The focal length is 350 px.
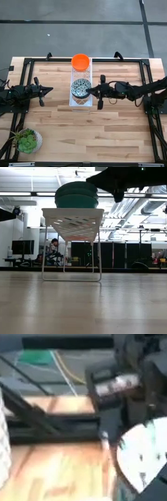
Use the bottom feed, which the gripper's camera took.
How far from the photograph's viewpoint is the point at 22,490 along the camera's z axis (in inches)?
20.33

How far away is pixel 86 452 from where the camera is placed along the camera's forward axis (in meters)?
0.581

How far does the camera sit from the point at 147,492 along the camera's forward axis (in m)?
0.068

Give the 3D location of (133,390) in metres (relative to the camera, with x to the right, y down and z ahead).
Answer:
(0.055, -0.029, 0.381)

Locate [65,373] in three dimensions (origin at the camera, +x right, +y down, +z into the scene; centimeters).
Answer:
(-14.4, -38.7, 320.8)

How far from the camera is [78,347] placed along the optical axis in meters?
1.036

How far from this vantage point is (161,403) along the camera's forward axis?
0.371m

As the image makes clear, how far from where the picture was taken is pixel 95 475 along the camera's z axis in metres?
0.526

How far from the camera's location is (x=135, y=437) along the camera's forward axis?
0.168 m

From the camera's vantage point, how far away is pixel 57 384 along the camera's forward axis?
3.005 metres

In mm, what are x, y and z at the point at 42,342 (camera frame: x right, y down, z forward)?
(-111, -216, 1047)

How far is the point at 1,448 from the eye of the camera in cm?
51.4
